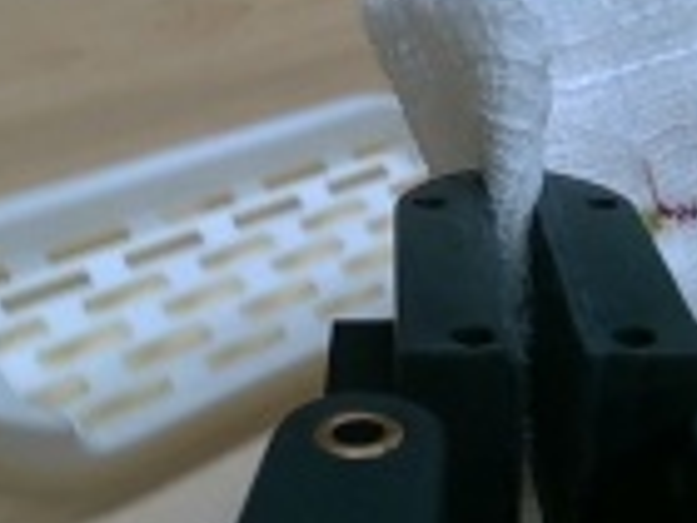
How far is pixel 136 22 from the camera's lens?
0.360 meters

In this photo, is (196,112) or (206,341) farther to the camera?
(196,112)

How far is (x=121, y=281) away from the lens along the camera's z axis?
0.259 meters

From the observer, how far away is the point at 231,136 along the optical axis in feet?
0.994

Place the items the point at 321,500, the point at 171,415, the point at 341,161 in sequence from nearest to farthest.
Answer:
the point at 321,500
the point at 171,415
the point at 341,161

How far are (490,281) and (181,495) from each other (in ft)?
0.535

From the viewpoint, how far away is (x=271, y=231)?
28.3cm

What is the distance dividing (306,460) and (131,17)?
31.5cm

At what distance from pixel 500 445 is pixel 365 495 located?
0.019m

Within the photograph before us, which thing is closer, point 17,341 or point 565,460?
point 565,460

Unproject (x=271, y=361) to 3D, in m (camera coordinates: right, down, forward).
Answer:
(-0.017, 0.023, 0.251)

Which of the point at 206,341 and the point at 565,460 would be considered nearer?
the point at 565,460

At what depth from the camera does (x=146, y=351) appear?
0.245 metres

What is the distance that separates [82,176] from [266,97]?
89 mm

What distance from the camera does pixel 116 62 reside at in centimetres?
34.2

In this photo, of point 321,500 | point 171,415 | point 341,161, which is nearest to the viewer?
point 321,500

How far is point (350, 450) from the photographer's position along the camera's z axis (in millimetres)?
70

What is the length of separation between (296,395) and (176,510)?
41mm

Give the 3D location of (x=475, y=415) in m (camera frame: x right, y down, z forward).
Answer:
(0.009, 0.011, 0.080)

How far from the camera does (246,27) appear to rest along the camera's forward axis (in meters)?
0.371

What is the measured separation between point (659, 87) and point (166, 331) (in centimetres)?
14.4

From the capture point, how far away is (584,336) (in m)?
0.079

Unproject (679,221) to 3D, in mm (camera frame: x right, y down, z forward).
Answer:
(43, -5, 140)
